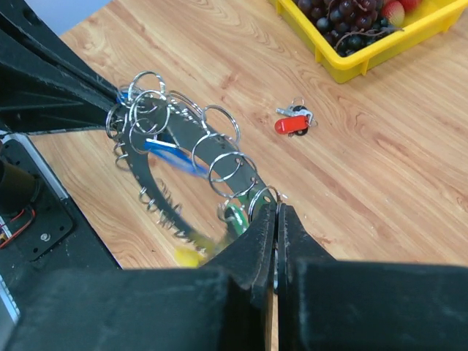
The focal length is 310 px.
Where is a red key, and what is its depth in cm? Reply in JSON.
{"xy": [291, 124], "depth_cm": 44.2}
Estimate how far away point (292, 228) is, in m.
0.108
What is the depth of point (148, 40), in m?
0.546
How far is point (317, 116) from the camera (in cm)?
45.3
